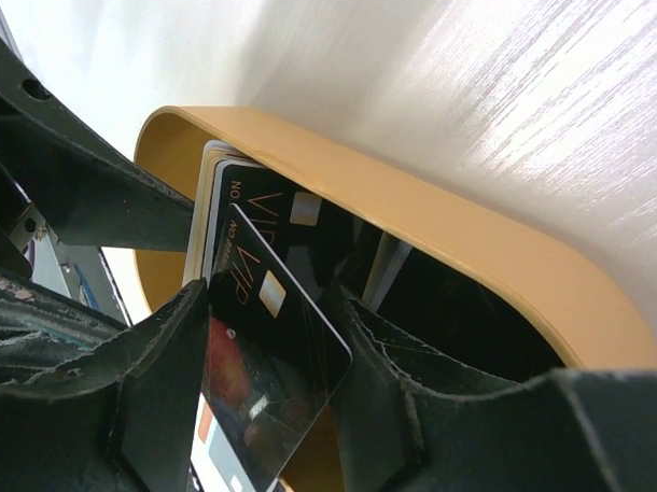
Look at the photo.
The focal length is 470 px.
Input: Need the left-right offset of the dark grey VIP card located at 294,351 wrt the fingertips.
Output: 0.8 cm right
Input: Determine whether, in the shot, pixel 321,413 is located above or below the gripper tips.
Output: below
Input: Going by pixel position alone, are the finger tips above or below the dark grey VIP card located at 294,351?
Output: above
